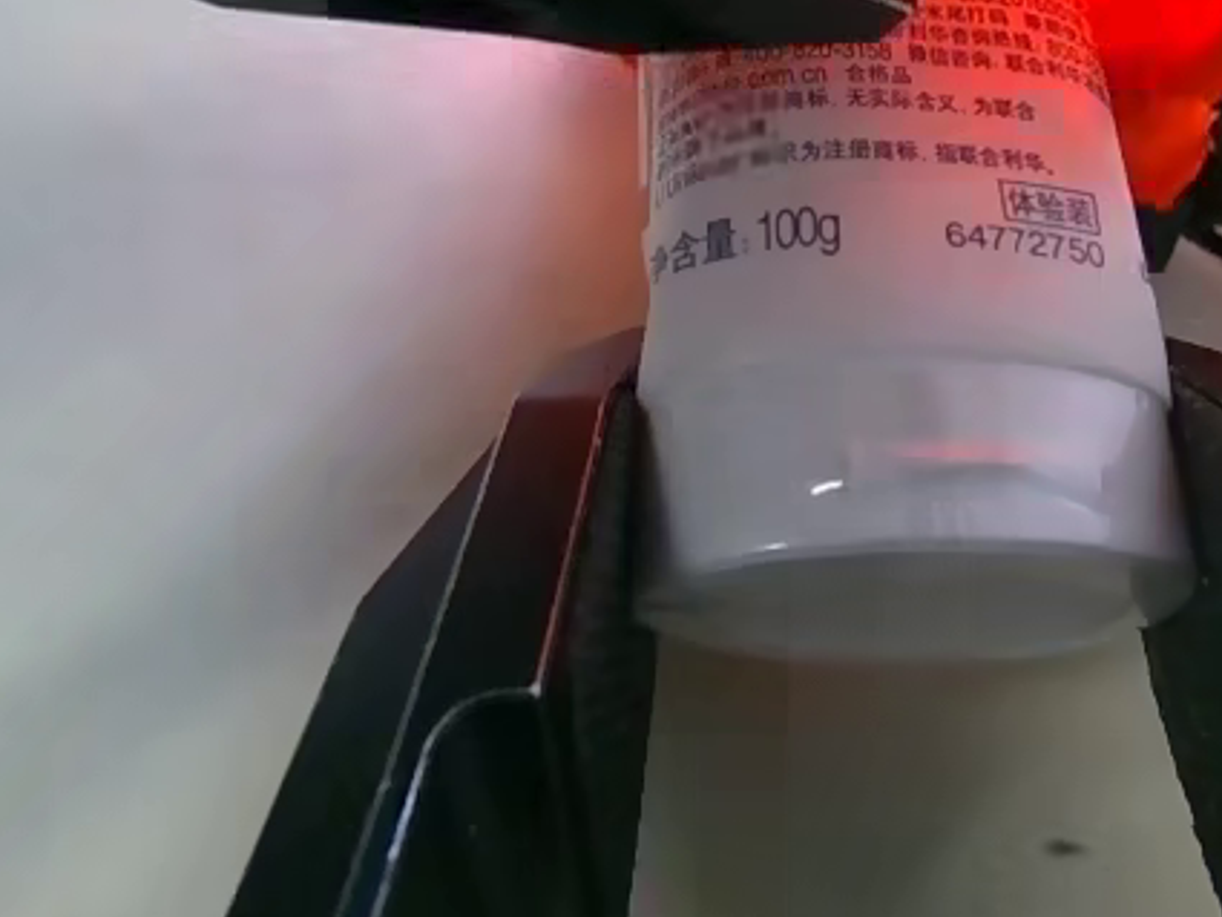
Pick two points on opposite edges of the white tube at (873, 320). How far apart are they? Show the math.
Real span ≈ 3.8 cm
Endpoints: (643, 348), (1151, 288)
Span in the image = √((1151 - 643)² + (348 - 288)²) = 512 px
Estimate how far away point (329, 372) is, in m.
0.108
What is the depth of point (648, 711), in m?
0.082
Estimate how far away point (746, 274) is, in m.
0.079
